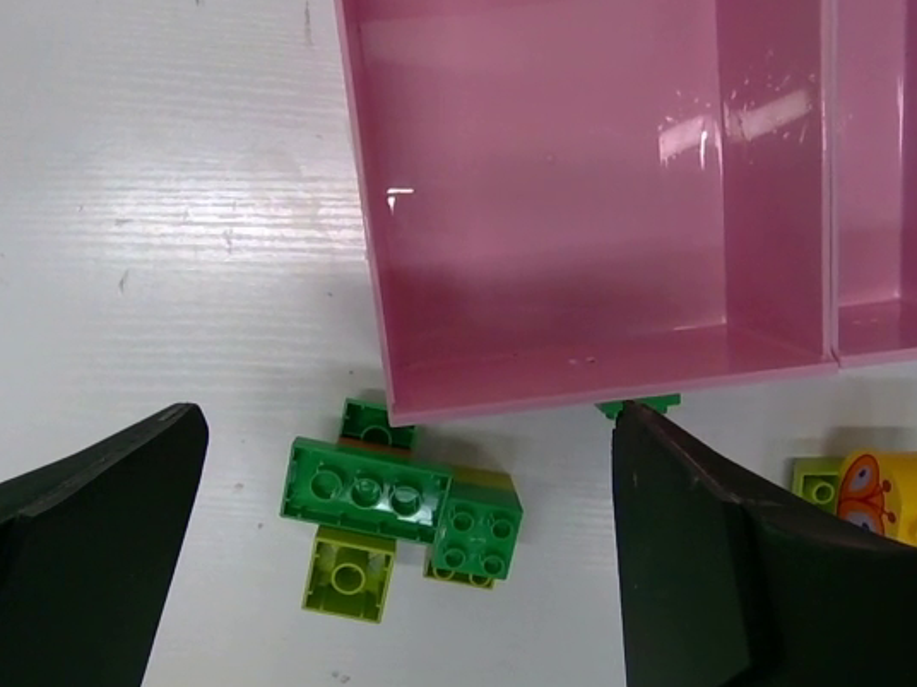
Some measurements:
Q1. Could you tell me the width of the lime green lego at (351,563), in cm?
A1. Edge to edge, the lime green lego at (351,563) spans 3.1cm.

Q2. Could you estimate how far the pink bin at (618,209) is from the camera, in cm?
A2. The pink bin at (618,209) lies at roughly 28.1cm from the camera.

